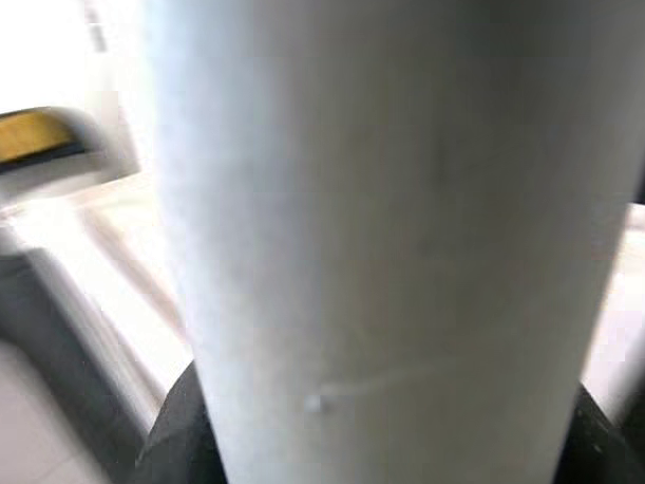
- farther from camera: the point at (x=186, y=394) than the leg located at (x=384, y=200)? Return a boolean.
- True
